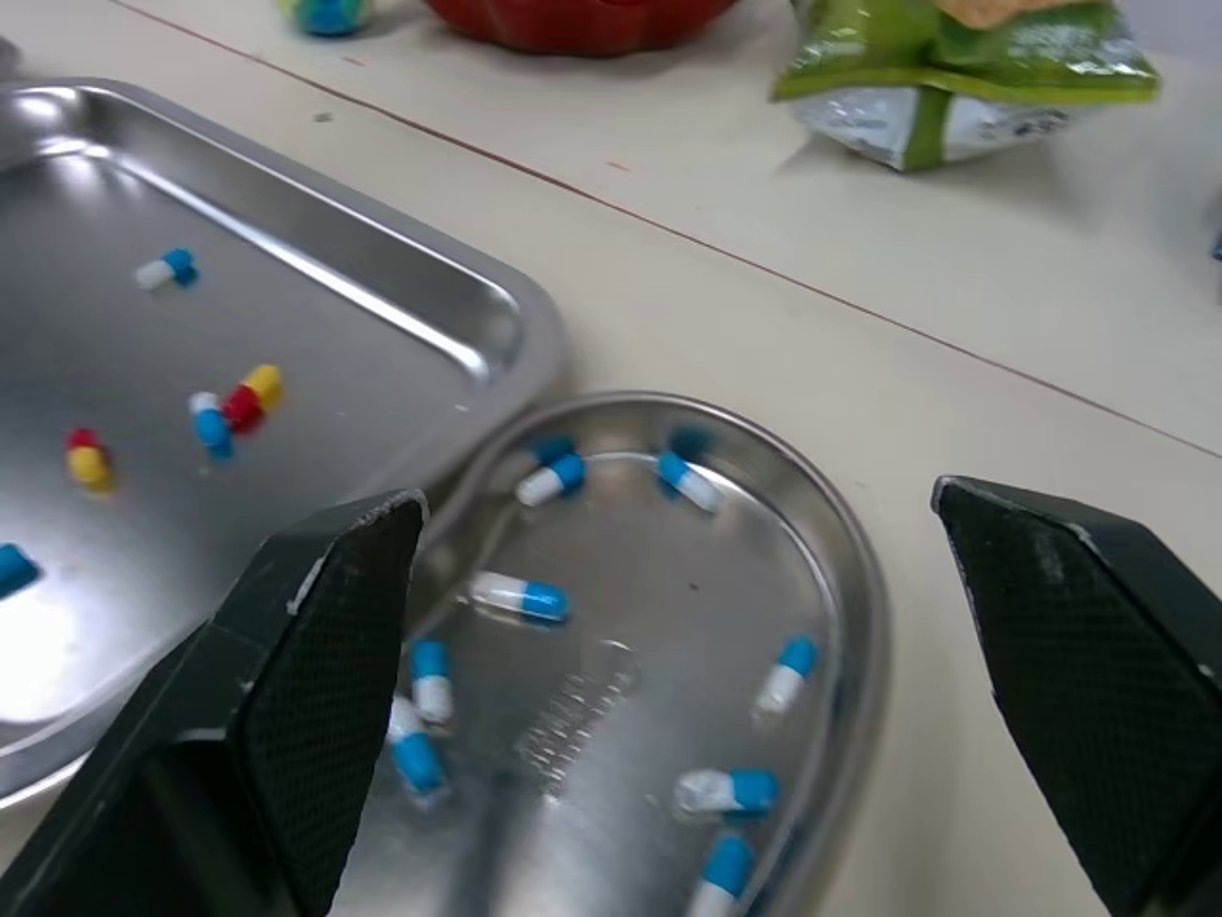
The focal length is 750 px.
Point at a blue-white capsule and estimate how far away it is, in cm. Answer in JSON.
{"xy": [537, 600], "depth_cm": 18.2}
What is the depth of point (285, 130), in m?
0.354
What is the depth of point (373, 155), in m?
0.340
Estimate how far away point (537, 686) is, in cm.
17.3
